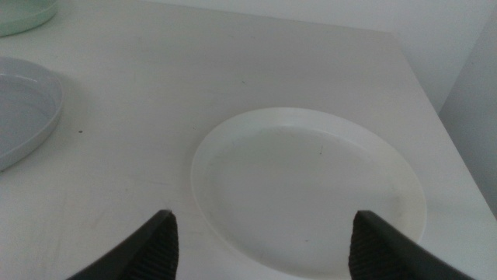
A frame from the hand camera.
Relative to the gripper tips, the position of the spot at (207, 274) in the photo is lower.
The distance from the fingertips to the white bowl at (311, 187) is 190 millimeters.
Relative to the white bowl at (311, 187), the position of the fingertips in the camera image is lower.
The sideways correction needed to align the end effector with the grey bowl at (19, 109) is 232 millimeters to the left.
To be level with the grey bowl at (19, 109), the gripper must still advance 233 millimeters.
